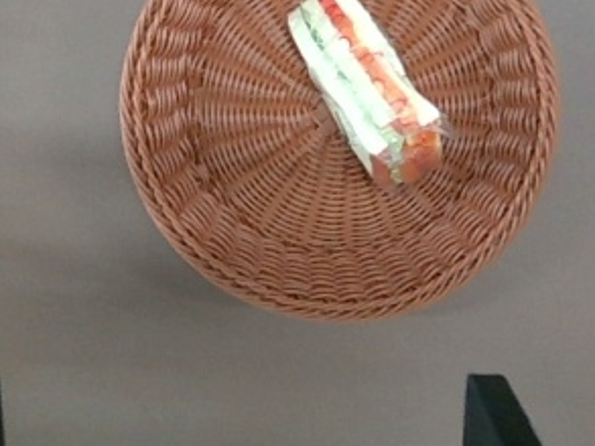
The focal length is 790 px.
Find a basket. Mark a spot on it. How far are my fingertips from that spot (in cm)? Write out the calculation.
Where the fingertips would meet: at (239, 386), depth ≈ 16.3 cm
Basket: at (210, 165), depth ≈ 57.8 cm
Ahead = object depth − fingertip depth = 57.8 − 16.3 = 41.5 cm
Right of the fingertips ≈ -5.2 cm
Down from the fingertips ≈ -3.0 cm
Total distance = √(ahead² + right² + down²) = √(41.5² + (-5.2)² + (-3.0)²) = 41.9 cm
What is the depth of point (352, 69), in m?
0.474
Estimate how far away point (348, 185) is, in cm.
58.1
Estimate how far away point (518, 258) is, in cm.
59.9
